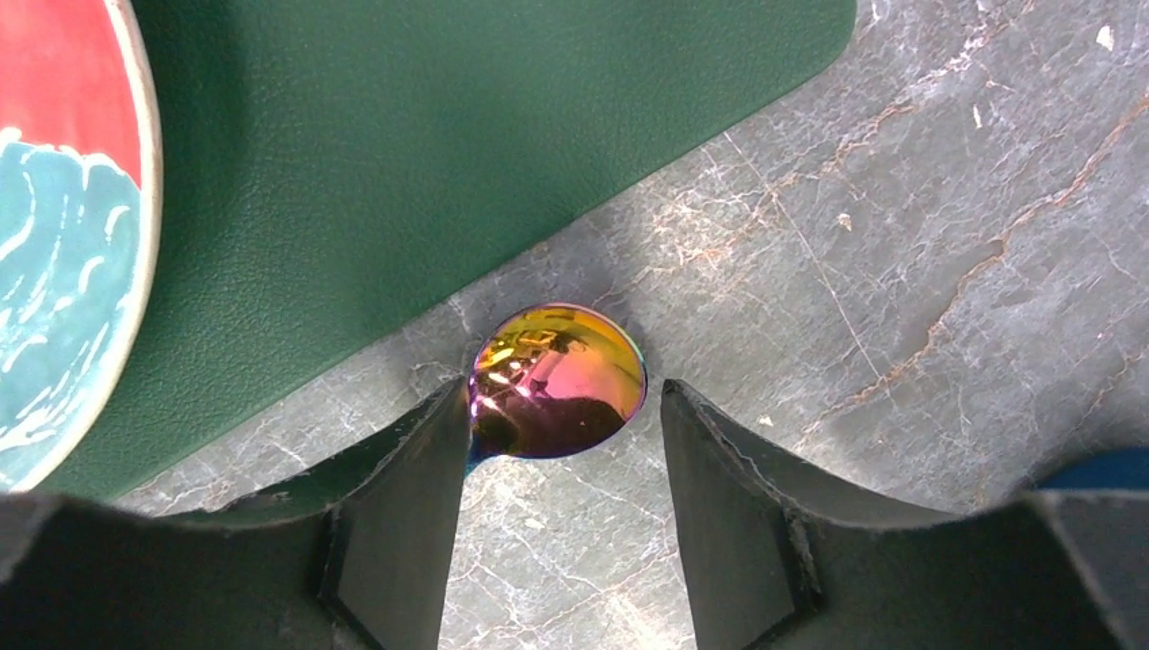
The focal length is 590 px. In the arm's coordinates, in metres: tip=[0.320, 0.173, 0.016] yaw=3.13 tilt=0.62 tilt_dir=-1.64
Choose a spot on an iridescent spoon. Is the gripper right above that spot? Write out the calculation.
Iridescent spoon: pixel (556, 385)
Where the gripper would land: (565, 393)
Error right in the picture ≈ -0.003 m
Error up in the picture ≈ 0.006 m
Picture right, in the arm's axes = (cos(yaw), sin(yaw)) = (cos(3.13), sin(3.13)) = (-1.000, 0.012)
Picture up, in the arm's axes = (-sin(yaw), cos(yaw)) = (-0.012, -1.000)
Move = error right × picture right + error up × picture up = -0.003 × (-1.000, 0.012) + 0.006 × (-0.012, -1.000) = (0.003, -0.006) m
Goal = tip + move = (0.320, 0.173) + (0.003, -0.006) = (0.323, 0.167) m
Length of the move = √(0.003² + (-0.006)²) = 0.007 m
Lined up (within 0.02 m)? 0.007 < 0.02, so yes
